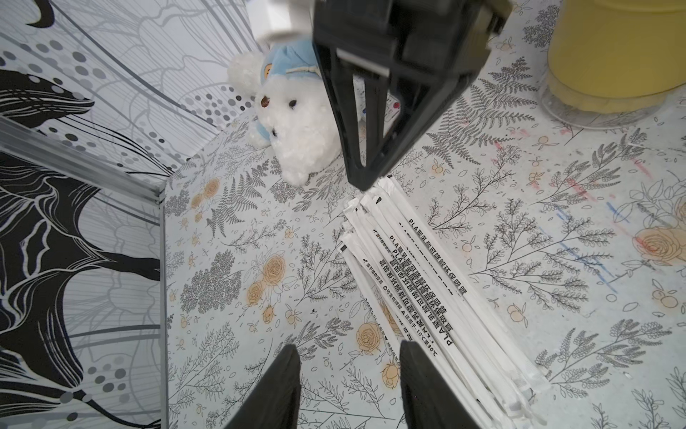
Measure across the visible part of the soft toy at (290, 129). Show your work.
Real span ≈ 18.0 cm
Opposite edges: (268, 53), (306, 181)
Span in the image = √((306 − 268)² + (181 − 53)²) = 134 px
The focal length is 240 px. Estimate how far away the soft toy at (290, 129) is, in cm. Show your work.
Depth = focal length × real span ÷ span in the image = 240 × 18.0 ÷ 134 = 32.2 cm
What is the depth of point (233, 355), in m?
0.32
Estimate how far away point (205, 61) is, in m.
0.45
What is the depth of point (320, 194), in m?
0.35
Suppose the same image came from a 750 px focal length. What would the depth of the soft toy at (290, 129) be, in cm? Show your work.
Depth = focal length × real span ÷ span in the image = 750 × 18.0 ÷ 134 = 100.7 cm
